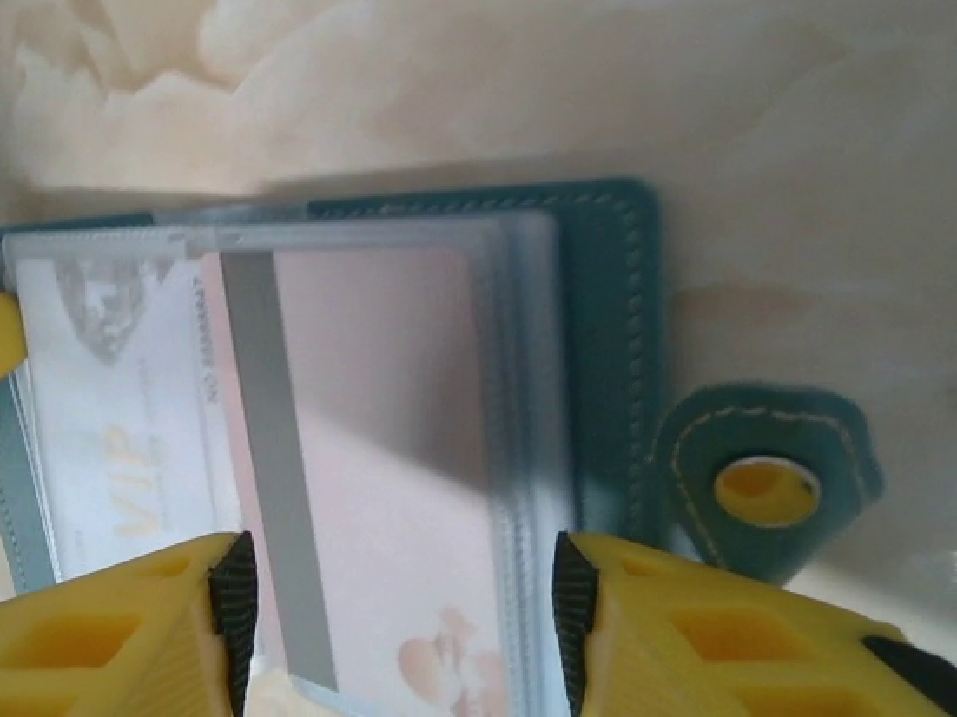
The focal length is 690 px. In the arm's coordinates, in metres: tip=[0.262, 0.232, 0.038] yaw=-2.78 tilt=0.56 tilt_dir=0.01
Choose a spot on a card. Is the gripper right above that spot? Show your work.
Card: pixel (384, 405)
Spot straight below the gripper: (455, 511)
Error right in the picture ≈ -0.012 m
Error up in the picture ≈ 0.015 m
Picture right, in the arm's axes = (cos(yaw), sin(yaw)) = (cos(-2.78), sin(-2.78)) = (-0.935, -0.354)
Picture up, in the arm's axes = (-sin(yaw), cos(yaw)) = (0.354, -0.935)
Move = error right × picture right + error up × picture up = -0.012 × (-0.935, -0.354) + 0.015 × (0.354, -0.935) = (0.017, -0.010) m
Target = tip + move = (0.262, 0.232) + (0.017, -0.010) = (0.279, 0.222) m
Length of the move = √(0.017² + (-0.010)²) = 0.01972 m
Lined up (within 0.02 m)? 0.01972 < 0.02, so yes
